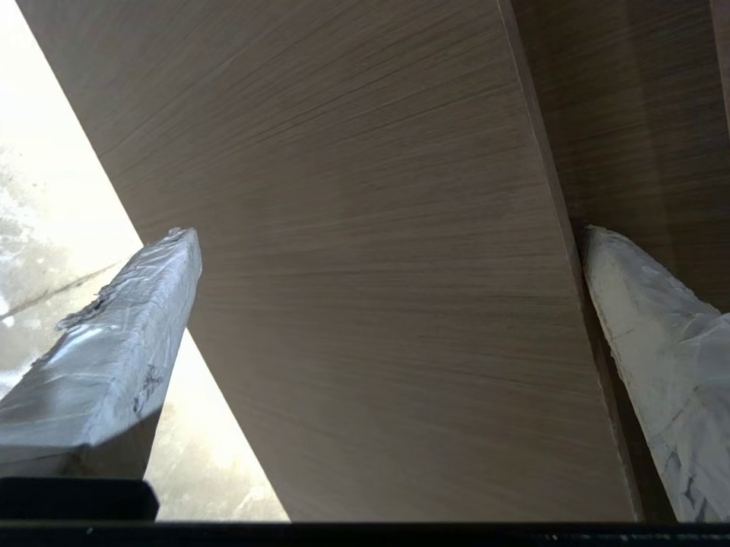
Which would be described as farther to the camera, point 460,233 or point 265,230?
point 265,230

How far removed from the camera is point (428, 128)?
0.122m

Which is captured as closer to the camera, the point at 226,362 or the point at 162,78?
the point at 162,78

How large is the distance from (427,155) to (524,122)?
0.086ft

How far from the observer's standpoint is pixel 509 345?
13.5cm

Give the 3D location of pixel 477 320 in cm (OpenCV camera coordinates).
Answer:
(3.2, 1.3, 13.9)

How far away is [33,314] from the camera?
433 mm

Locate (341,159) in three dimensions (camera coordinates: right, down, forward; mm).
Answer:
(-7, -34, 147)

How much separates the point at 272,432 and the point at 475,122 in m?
0.236

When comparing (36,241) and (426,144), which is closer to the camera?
(426,144)

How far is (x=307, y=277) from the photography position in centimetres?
18.9

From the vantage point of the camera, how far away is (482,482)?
17.3cm

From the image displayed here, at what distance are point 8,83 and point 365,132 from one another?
1.477ft

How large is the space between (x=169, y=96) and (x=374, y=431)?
16.2 centimetres

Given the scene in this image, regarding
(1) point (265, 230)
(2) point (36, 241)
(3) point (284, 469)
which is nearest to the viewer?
(1) point (265, 230)

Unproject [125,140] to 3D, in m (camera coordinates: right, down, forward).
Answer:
(-0.122, -0.068, 0.249)

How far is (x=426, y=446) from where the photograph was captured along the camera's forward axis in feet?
0.609

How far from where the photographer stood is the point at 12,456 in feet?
0.202

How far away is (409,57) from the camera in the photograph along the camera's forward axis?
0.381 ft

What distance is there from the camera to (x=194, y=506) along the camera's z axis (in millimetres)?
517

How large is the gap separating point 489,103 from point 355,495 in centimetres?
20.9

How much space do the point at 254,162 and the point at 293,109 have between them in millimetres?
35

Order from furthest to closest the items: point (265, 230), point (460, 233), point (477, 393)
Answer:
point (265, 230), point (477, 393), point (460, 233)
